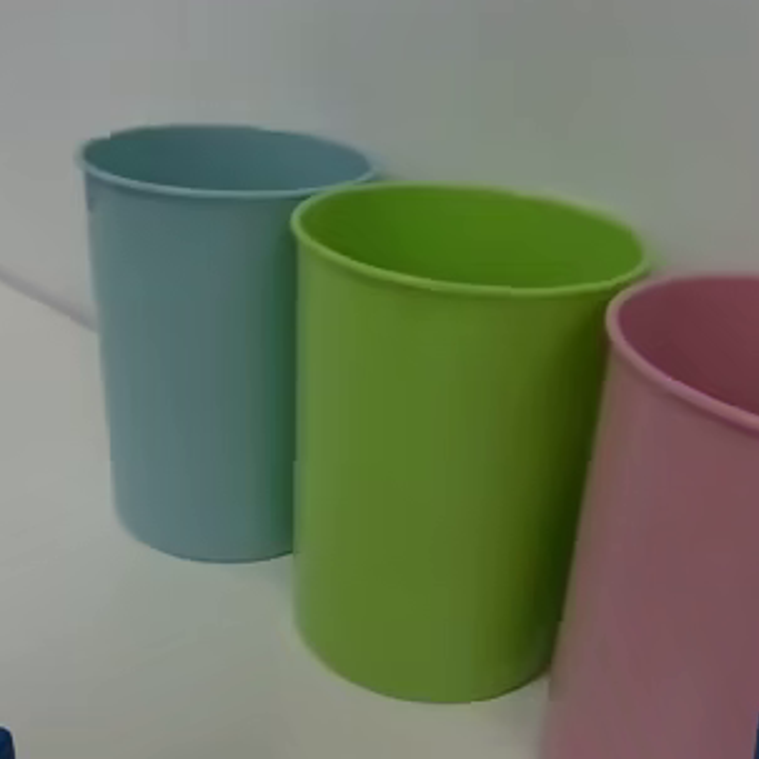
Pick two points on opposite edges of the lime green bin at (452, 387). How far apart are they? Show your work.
Real span ≈ 26.4 cm
Edge pixels: (469, 189), (469, 700)
Apparent span = 700 − 189 = 511 px
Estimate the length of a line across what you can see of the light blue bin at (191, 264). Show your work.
Real span ≈ 25.5 cm
Edge pixels: (141, 539), (234, 128)
Apparent span = √((234 − 141)² + (539 − 128)²) = 421 px
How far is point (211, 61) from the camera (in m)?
0.648
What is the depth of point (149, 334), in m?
0.518
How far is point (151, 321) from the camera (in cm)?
51.3
